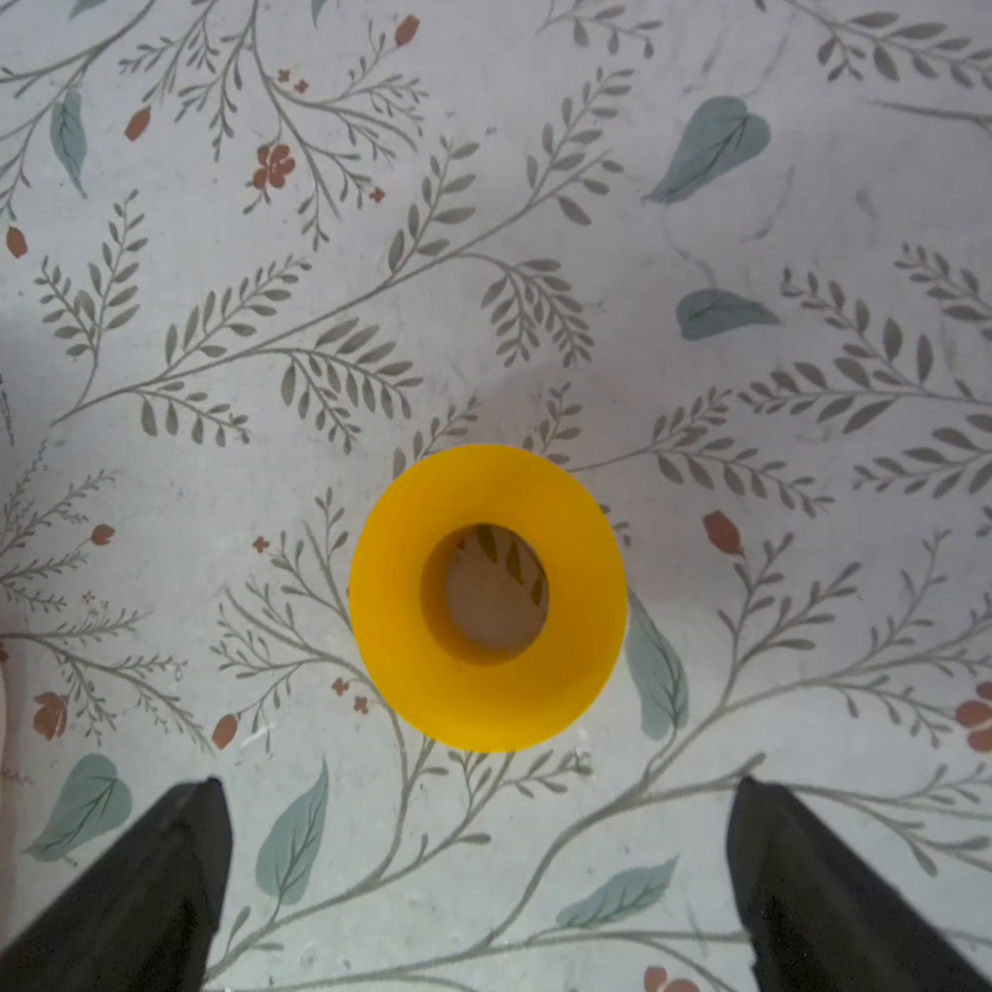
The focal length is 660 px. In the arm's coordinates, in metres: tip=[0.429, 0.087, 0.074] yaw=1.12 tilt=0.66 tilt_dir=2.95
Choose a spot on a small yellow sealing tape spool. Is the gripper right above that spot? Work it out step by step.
Small yellow sealing tape spool: at (487, 698)
Spot straight below the gripper: (515, 757)
Offset right in the image ≈ -0.006 m
Offset up in the image ≈ 0.009 m
Image right, in the arm's axes = (cos(yaw), sin(yaw)) = (cos(1.12), sin(1.12)) = (0.436, 0.900)
Image up, in the arm's axes = (-sin(yaw), cos(yaw)) = (-0.900, 0.436)
Move = offset right * image right + offset up * image up = -0.006 * (0.436, 0.900) + 0.009 * (-0.900, 0.436) = (-0.011, -0.001) m
New position = tip + move = (0.429, 0.087) + (-0.011, -0.001) = (0.418, 0.086) m
Length of the move = sqrt((-0.011)^2 + (-0.001)^2) = 0.011 m
Lined up (within 0.02 m)? 0.011 < 0.02, so yes
